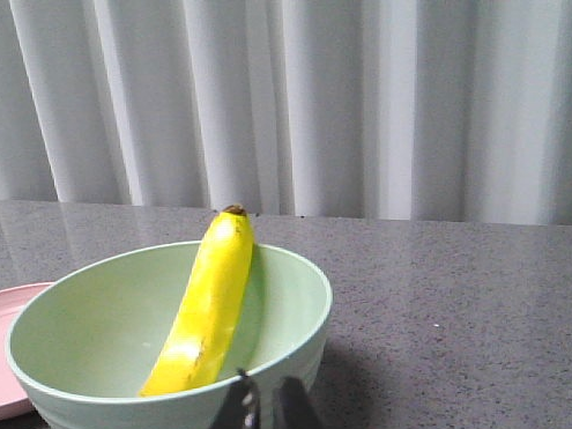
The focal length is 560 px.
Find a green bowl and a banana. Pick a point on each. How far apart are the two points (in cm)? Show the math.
Green bowl: pixel (83, 344), depth: about 40.0 cm
Banana: pixel (194, 352), depth: about 37.5 cm
Difference across the image: about 8.1 cm
Depth difference = 40.0 - 37.5 = 2.5 cm
Total distance = sqrt(difference across the image^2 + depth difference^2) = sqrt(8.1^2 + 2.5^2) = 8.5 cm
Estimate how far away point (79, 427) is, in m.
0.28
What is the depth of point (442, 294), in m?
0.53
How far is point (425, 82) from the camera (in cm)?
63.3
